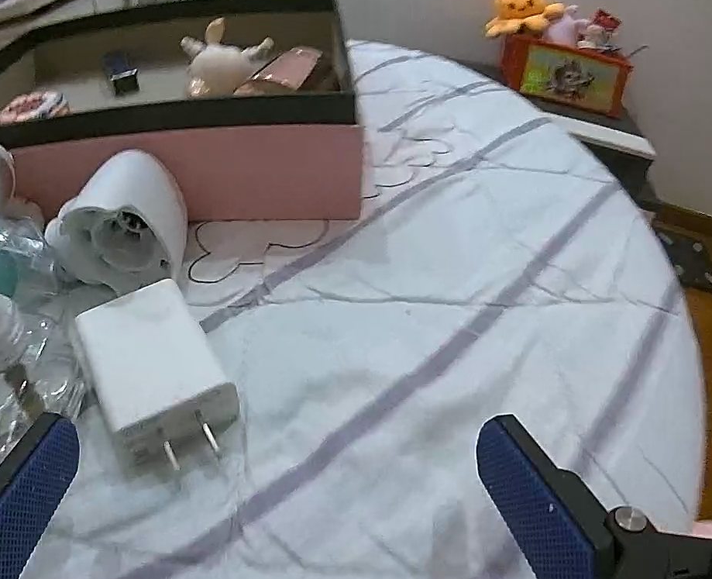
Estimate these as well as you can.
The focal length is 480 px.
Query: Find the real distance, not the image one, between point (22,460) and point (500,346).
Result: 5.8 inches
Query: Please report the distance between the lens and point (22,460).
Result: 2.9 inches
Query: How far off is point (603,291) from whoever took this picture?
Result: 7.3 inches
